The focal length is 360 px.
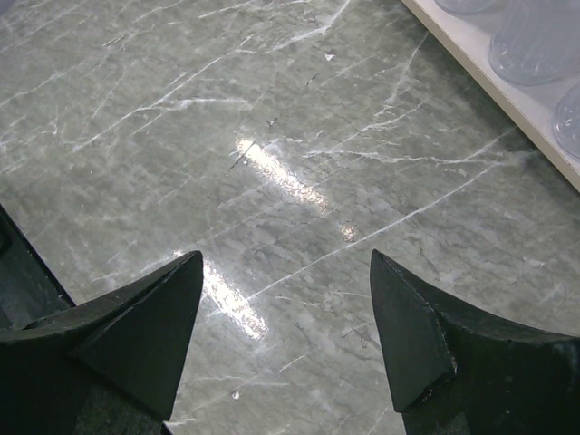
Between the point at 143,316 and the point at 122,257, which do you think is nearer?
the point at 143,316

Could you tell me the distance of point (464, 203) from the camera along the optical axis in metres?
0.347

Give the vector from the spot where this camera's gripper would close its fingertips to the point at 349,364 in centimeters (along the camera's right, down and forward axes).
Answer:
(5.5, 12.1, 18.4)

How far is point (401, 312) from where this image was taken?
0.101m

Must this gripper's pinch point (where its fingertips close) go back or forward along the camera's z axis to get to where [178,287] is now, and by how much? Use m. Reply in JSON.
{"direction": "back", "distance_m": 0.029}

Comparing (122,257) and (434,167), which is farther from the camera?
(122,257)

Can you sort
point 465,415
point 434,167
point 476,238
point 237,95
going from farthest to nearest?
point 237,95 → point 434,167 → point 476,238 → point 465,415

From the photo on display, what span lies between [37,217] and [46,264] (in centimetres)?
6.6

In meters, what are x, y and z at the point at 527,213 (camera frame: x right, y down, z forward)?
(0.218, -0.002, 0.333)

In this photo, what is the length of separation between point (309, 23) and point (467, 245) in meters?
0.320

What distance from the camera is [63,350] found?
0.063 meters

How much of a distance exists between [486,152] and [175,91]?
0.373m

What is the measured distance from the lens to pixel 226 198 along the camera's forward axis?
40.3 cm

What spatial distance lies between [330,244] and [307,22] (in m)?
0.280

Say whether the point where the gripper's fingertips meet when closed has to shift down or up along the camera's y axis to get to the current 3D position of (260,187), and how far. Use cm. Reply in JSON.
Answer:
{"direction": "up", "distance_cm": 5.0}

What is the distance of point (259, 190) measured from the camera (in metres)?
0.396

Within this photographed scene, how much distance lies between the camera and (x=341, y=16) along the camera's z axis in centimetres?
43.1

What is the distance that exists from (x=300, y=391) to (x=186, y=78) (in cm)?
39.3

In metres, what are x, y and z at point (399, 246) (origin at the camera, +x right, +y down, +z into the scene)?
(0.101, 0.030, 0.350)

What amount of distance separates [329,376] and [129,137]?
0.371 metres

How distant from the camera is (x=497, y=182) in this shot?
34.5 cm

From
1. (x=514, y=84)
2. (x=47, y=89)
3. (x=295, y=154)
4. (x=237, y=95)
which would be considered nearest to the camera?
(x=514, y=84)

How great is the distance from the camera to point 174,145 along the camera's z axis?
17.15 inches

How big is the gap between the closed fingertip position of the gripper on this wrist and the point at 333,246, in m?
0.219

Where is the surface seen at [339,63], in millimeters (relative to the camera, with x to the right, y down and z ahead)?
(50, -177, 415)

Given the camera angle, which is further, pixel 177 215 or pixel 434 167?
pixel 177 215

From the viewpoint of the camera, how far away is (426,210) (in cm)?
35.3
